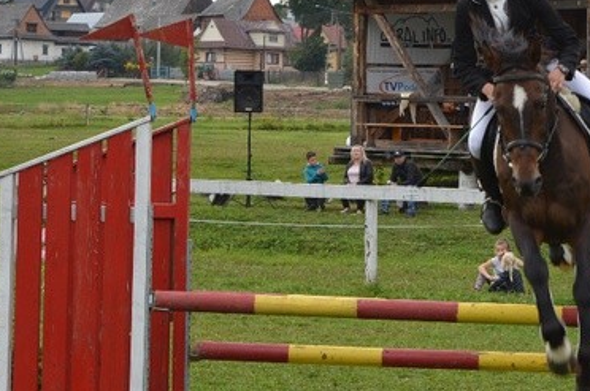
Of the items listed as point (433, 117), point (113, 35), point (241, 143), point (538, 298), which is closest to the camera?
point (538, 298)

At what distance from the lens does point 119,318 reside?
26.2ft

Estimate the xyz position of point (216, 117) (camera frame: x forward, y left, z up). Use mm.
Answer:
(58989, 3079, 3062)

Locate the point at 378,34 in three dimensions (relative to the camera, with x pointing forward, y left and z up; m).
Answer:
(32.67, -1.83, 3.56)

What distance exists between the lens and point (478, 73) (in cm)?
773

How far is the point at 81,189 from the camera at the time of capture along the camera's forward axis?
8.01 meters

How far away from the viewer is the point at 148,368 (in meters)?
8.31

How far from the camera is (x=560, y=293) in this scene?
16326mm

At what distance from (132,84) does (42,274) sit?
71.5 metres

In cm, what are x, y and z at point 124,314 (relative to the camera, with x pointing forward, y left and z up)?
(800, 90, -63)

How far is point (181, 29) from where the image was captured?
856cm

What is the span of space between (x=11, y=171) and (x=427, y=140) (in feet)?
77.0

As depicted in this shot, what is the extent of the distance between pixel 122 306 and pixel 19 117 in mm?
46503

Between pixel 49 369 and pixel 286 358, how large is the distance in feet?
4.10

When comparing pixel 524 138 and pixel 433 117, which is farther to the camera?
pixel 433 117

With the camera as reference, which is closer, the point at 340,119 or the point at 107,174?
the point at 107,174

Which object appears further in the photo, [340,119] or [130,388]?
[340,119]

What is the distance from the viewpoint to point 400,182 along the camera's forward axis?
2678cm

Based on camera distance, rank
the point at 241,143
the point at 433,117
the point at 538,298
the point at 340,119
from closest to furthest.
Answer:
1. the point at 538,298
2. the point at 433,117
3. the point at 241,143
4. the point at 340,119

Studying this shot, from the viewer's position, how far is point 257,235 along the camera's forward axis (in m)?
22.5

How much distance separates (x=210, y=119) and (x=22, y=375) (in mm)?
49984

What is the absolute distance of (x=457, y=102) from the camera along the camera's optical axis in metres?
30.4

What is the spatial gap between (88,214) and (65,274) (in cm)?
34
